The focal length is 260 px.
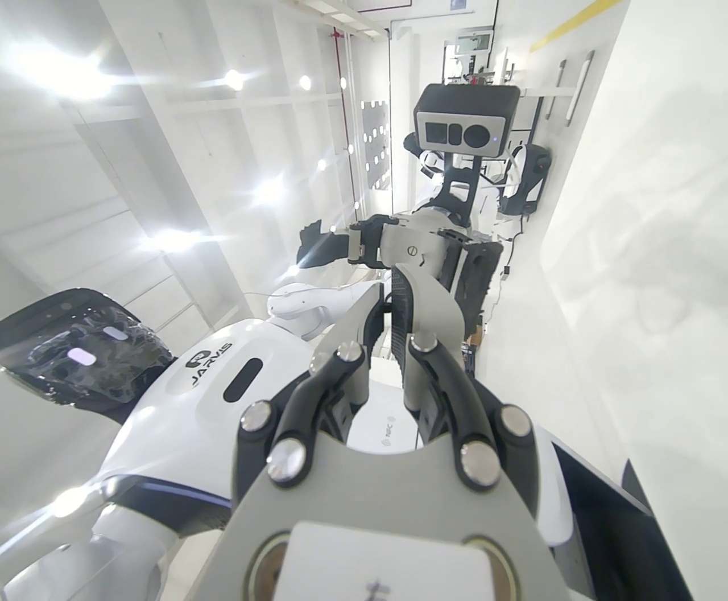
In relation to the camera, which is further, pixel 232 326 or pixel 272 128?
pixel 272 128

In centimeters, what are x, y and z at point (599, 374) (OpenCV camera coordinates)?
(27.2, 11.8, 32.2)

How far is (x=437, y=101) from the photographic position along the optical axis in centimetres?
17.7

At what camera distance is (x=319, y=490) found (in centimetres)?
5.4

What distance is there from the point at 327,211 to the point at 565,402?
596.2 centimetres

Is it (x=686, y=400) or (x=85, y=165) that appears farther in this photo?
(x=85, y=165)

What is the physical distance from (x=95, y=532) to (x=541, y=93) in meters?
3.202

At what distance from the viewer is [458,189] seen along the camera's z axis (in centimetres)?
26.2

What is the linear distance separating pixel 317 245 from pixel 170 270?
4.498m

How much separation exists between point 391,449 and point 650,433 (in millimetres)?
277

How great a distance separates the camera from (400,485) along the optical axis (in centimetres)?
5.5

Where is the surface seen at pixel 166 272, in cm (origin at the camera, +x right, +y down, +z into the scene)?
(-305.4, -12.1, 353.0)

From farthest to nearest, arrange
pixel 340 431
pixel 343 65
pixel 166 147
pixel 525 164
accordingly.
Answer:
pixel 343 65, pixel 166 147, pixel 525 164, pixel 340 431

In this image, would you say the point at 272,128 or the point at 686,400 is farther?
the point at 272,128

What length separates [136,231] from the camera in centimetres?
315.9

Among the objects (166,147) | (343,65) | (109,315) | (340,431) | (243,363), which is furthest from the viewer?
(343,65)

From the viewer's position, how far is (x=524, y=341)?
256.5 centimetres

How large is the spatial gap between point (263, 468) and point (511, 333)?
338.6 centimetres

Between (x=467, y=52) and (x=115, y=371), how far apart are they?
22.966 feet

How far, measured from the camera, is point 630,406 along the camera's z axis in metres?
0.266

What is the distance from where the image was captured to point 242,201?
428.8cm

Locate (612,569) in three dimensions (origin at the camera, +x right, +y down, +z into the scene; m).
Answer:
(0.400, 0.511, 0.442)

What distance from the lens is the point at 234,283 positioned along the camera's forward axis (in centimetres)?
443.5
